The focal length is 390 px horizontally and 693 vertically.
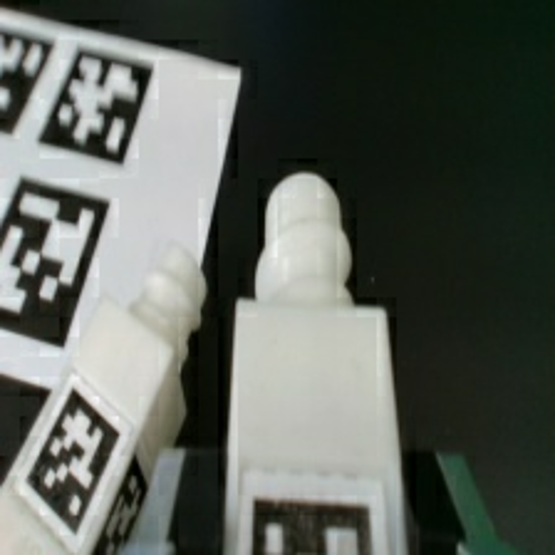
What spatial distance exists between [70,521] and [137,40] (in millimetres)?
173

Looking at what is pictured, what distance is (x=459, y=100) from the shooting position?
0.760 ft

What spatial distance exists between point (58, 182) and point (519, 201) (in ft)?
0.774

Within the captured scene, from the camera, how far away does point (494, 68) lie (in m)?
0.243

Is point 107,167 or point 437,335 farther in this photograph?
point 107,167

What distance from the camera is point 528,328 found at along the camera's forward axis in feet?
0.590

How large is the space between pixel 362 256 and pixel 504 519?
8.3cm

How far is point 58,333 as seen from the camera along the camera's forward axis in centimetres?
16.8

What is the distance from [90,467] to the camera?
0.120 m

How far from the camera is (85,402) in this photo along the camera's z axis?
12.7 centimetres

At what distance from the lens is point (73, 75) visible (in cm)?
22.3

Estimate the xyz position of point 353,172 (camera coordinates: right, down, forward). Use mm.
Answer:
(38, -30, 208)

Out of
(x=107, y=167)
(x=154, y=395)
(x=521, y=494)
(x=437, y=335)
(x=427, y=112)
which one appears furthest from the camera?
(x=427, y=112)

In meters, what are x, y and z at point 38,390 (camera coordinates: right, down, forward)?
(-0.098, 0.027, 0.158)

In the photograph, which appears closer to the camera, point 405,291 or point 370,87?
point 405,291

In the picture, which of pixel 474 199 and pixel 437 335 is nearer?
pixel 437 335

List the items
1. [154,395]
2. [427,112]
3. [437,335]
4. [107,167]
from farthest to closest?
[427,112]
[107,167]
[437,335]
[154,395]

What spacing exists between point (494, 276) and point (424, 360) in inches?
1.88

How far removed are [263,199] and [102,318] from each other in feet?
0.287

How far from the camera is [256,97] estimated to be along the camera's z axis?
0.224 metres

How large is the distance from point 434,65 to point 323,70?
0.070m

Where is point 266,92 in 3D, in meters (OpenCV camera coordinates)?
(-0.009, -0.059, 0.226)

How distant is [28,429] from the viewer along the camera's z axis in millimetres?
152
